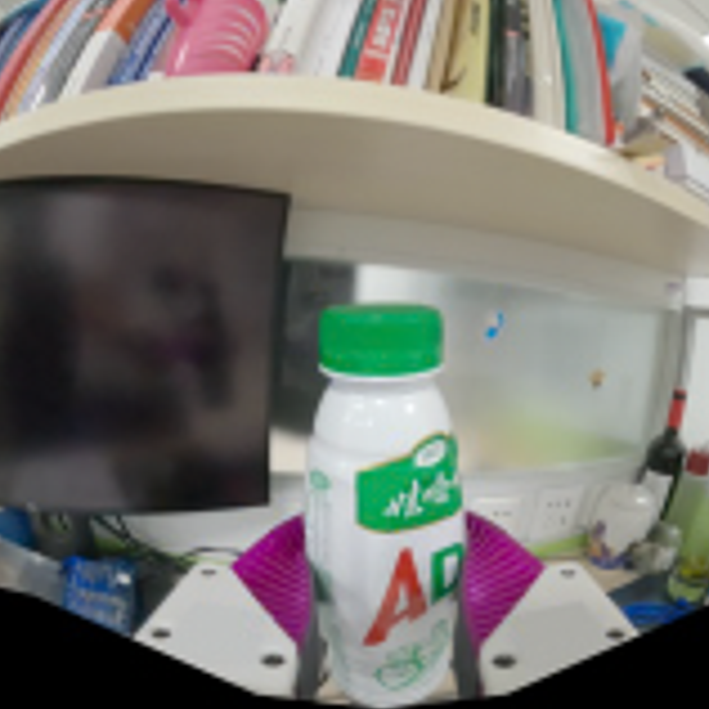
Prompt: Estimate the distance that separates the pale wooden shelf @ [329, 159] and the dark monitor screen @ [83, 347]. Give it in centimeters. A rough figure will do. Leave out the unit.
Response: 26

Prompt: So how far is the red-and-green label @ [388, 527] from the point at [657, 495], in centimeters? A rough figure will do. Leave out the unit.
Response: 61

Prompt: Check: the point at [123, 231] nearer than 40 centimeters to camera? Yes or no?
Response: Yes

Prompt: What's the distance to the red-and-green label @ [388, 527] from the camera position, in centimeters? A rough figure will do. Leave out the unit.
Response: 9

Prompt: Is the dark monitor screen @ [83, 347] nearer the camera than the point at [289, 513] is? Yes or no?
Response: Yes

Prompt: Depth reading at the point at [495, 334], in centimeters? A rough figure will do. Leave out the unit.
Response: 47

